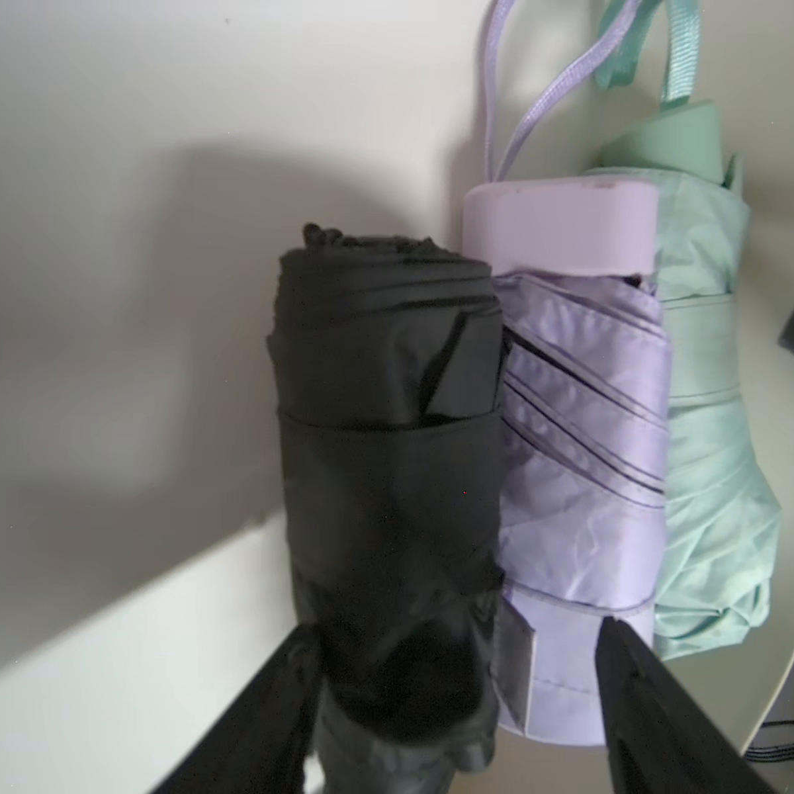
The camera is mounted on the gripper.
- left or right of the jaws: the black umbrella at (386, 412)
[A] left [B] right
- [A]
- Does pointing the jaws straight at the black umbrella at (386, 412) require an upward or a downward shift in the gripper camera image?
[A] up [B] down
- [A]
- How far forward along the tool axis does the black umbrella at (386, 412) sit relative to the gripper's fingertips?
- 5 millimeters.
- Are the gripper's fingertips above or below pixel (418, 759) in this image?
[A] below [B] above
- [B]
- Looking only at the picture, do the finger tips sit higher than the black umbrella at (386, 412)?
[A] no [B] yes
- [A]
